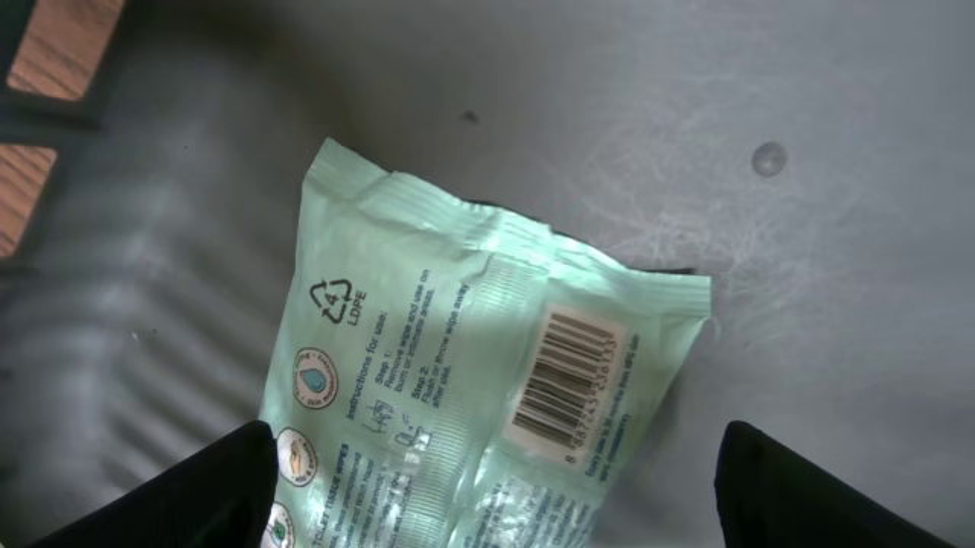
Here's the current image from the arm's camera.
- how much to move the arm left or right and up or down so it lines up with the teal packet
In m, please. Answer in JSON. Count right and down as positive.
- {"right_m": -0.008, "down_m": -0.003}
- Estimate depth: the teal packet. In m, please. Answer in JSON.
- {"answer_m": 0.103}
